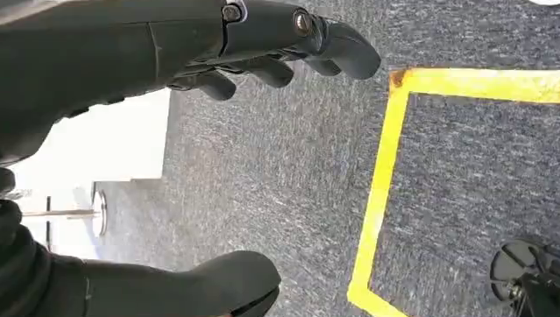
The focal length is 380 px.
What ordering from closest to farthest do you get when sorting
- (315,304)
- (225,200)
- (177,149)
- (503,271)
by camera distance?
(503,271), (315,304), (225,200), (177,149)

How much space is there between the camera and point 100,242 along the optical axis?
8.865 ft

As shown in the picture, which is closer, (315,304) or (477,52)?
(477,52)

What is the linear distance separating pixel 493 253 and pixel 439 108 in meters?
0.241

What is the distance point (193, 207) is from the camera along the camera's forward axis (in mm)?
1409

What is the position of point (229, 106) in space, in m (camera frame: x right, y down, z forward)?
(-0.165, -0.168, 1.218)

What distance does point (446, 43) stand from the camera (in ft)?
2.028

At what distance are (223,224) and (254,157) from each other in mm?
275

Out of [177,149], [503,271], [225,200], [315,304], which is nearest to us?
[503,271]

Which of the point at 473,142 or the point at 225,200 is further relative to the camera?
the point at 225,200

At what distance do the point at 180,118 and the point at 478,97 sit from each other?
1221mm

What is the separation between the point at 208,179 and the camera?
1.327 meters

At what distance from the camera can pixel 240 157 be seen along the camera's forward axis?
115.1cm

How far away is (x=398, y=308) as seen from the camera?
67.3 centimetres

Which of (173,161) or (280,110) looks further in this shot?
(173,161)

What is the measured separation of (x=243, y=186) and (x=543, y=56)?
81.2 centimetres

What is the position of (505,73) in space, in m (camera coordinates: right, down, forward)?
(0.325, -0.122, 0.542)

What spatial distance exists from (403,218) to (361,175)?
12.5 cm

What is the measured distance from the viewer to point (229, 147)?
1.209 meters

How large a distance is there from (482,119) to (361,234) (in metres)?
0.312

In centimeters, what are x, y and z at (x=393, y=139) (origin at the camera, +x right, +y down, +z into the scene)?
(20.9, -3.5, 69.7)

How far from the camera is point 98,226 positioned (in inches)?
106.23

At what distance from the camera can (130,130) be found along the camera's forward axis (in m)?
1.637
